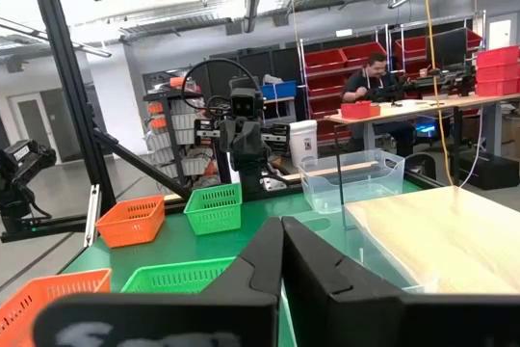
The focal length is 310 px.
Where is the red-orange basket seen at (x=4, y=331) left-right relative to the gripper fingers, and how far? -> 298 mm to the left
In the robot's wrist image, does the tool tip move up or down to aim at the red-orange basket seen at (x=4, y=331)? -> down
How far ahead of the fingertips is the red-orange basket seen at (x=4, y=331), measured along the gripper's pointing direction? -> ~177 mm
